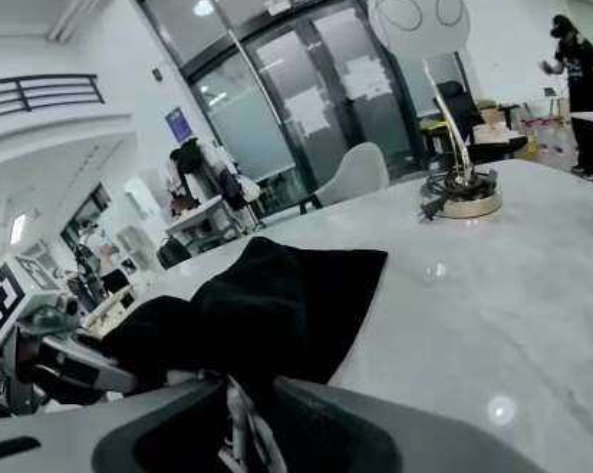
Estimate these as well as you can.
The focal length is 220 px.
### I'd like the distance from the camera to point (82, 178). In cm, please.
296.5cm.

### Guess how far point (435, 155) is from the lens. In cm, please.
275.8cm.

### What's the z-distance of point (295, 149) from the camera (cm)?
303.1cm.

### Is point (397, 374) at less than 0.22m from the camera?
Yes.

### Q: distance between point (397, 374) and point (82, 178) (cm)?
516.6cm.

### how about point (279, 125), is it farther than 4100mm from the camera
No.

